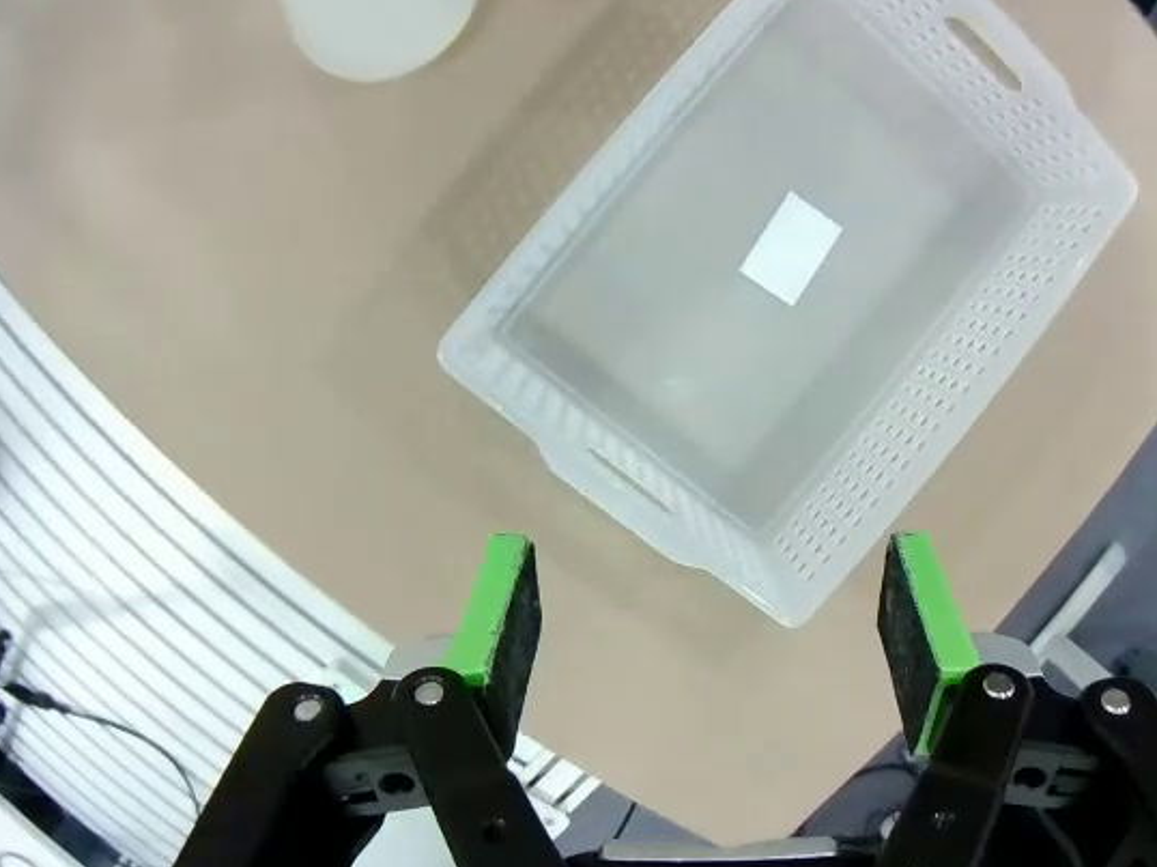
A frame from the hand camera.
Q: Longest visible extent of the white label?
[A] 1 in
[B] 2 in
A: B
Q: Can you tell whether the white label is broader than 3 in?
[A] Yes
[B] No
A: B
Q: Estimate how far from the lens the white label is.
[A] 16 in
[B] 28 in
[C] 10 in
A: A
